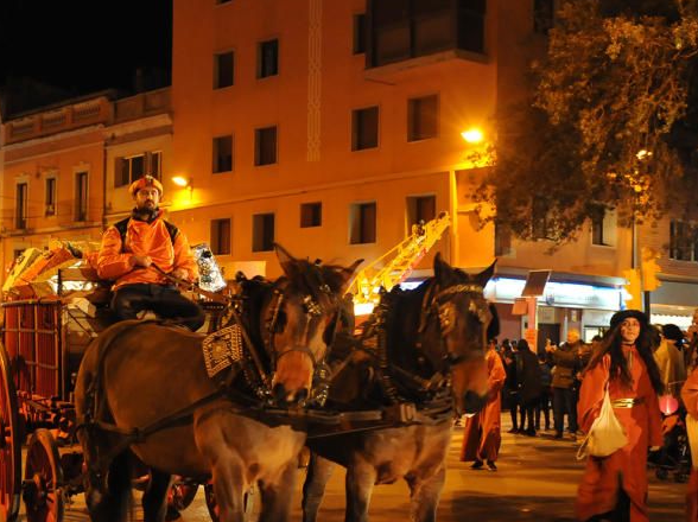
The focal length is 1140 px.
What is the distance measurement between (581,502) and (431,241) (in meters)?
14.5

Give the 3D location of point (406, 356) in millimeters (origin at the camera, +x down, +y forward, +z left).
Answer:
(594, 7075, -357)

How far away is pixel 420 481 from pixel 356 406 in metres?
0.62

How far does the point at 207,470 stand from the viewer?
7.11m

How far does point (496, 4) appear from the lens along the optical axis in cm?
3074

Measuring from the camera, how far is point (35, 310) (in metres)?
9.44

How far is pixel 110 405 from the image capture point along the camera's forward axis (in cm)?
794

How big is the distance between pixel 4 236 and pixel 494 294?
79.2ft

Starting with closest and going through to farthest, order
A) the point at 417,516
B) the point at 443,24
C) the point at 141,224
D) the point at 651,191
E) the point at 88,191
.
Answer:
the point at 417,516 < the point at 141,224 < the point at 651,191 < the point at 443,24 < the point at 88,191

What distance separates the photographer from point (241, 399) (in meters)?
6.58

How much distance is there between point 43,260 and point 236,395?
482 centimetres

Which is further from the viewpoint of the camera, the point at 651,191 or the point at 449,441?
the point at 651,191

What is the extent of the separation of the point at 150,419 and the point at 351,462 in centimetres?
139

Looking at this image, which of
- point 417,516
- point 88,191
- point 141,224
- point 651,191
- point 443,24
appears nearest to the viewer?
point 417,516

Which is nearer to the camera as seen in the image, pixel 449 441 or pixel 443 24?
pixel 449 441

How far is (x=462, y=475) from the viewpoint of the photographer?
14794 mm

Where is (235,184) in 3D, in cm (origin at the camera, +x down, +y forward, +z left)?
(-250, 3719, 371)

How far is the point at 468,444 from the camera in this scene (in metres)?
15.7

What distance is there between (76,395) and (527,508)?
5411 mm

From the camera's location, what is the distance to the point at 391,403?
23.1 ft

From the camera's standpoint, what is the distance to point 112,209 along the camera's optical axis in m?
40.8

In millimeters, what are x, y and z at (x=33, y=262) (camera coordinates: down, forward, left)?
(17, 10867, 3022)

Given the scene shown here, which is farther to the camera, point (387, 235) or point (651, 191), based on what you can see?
point (387, 235)
